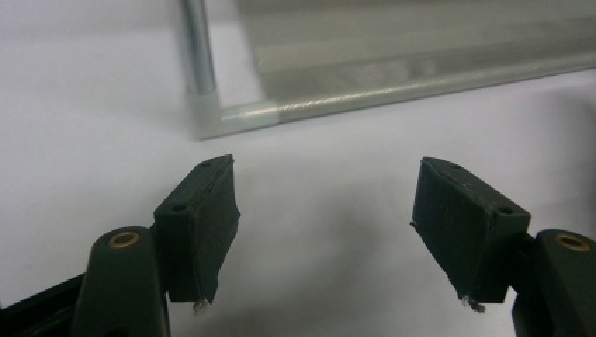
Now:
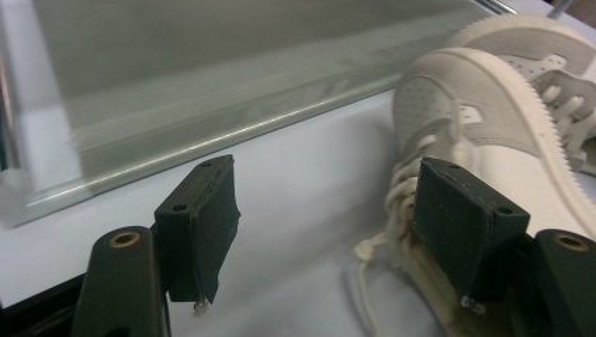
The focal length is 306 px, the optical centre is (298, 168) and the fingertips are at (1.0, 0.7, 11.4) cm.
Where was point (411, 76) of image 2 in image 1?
out of view
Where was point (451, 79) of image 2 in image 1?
out of view
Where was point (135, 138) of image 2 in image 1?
[317, 69]
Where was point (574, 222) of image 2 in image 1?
out of view
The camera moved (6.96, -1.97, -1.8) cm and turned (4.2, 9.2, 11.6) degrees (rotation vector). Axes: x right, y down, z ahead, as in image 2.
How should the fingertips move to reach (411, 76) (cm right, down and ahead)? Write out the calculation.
In image 1: out of view, so can't triangulate
Estimated depth ≈ 17.0 cm
Right of the camera = (x - centre x) * depth / focal length = (411 - 298) * 17.0 / 306 = 6.3 cm
Down from the camera = (y - centre y) * depth / focal length = (76 - 168) * 17.0 / 306 = -5.1 cm
Offset = (right, down, depth) - fingertips = (6.3, -5.1, 17.0) - (1.0, 0.7, 11.4) = (5.3, -5.8, 5.6) cm
Between the fingers? no
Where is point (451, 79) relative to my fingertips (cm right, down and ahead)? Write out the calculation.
In image 1: out of view, so can't triangulate
Estimated depth ≈ 15.2 cm
Right of the camera = (x - centre x) * depth / focal length = (451 - 298) * 15.2 / 306 = 7.6 cm
Down from the camera = (y - centre y) * depth / focal length = (79 - 168) * 15.2 / 306 = -4.4 cm
Offset = (right, down, depth) - fingertips = (7.6, -4.4, 15.2) - (1.0, 0.7, 11.4) = (6.6, -5.1, 3.8) cm
Between the fingers? no
